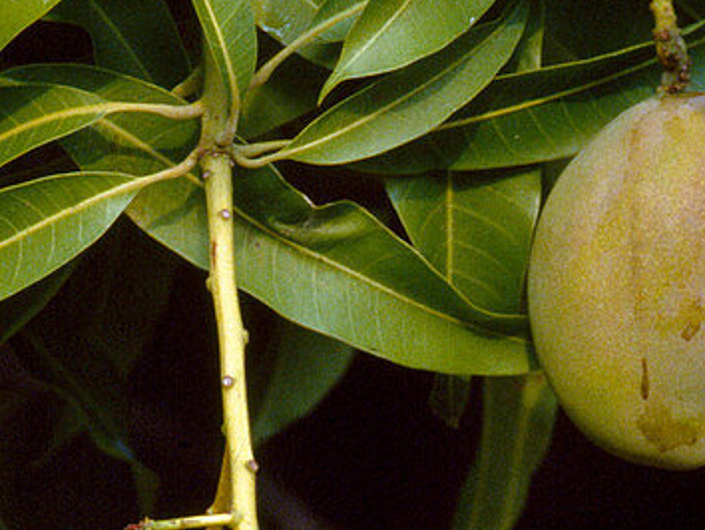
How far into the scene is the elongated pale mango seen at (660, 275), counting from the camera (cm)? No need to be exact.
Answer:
79 cm
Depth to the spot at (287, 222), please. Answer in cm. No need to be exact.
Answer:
83 cm
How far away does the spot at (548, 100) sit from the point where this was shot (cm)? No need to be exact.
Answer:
85 cm
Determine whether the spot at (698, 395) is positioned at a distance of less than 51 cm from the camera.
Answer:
No
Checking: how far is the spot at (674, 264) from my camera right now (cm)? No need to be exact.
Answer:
79 cm
